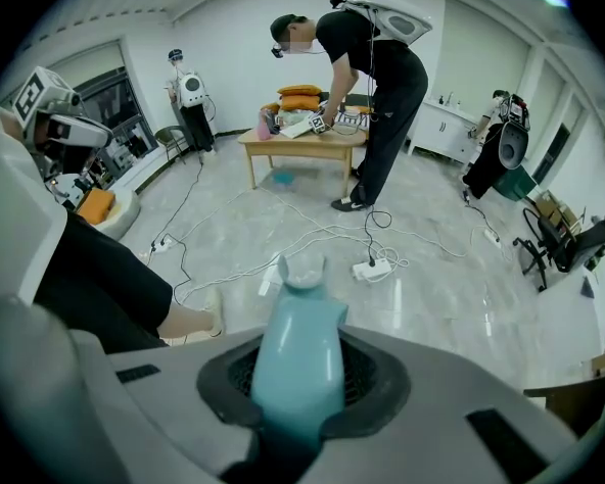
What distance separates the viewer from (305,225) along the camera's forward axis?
3.499ft

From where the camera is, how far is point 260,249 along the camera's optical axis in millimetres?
975

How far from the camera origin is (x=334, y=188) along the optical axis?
130.0 centimetres

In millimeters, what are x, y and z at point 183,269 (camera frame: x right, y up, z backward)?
(-830, -183, -926)

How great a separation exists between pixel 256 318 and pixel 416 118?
2699 mm

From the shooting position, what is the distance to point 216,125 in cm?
257.3

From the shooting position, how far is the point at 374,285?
784 mm

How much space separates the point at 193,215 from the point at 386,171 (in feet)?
5.171

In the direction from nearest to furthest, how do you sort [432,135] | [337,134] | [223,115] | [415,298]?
[415,298]
[337,134]
[432,135]
[223,115]

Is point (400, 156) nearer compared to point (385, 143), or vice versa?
point (385, 143)

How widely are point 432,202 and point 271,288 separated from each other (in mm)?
1540

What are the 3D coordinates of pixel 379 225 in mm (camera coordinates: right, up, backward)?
(547, 122, -1027)

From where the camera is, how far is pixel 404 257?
2.833ft

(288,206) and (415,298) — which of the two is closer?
(415,298)

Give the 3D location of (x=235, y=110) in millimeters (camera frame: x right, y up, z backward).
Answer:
(-1263, 2454, -2291)

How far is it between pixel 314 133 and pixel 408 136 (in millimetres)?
1708

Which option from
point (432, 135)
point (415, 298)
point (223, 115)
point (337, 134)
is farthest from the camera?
point (223, 115)

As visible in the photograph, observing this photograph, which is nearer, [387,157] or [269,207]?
[387,157]

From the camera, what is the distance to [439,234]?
945 mm

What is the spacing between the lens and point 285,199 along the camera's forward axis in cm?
124.7

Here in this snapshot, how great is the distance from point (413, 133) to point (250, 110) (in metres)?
2.657

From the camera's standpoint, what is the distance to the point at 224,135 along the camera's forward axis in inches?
107.63

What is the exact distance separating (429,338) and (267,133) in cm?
159.0
